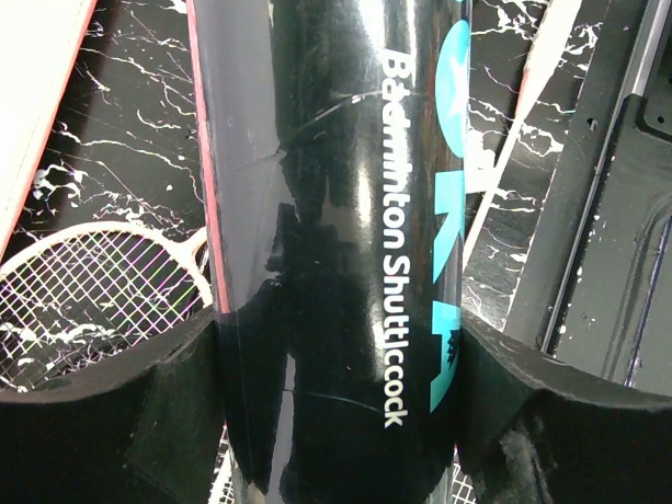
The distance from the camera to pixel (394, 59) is 7.8 cm.
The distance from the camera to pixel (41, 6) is 34.3 cm.
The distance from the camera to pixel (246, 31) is 7.9 cm.
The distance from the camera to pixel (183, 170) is 34.9 cm.
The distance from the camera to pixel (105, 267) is 32.5 cm.
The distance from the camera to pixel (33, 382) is 31.0 cm.
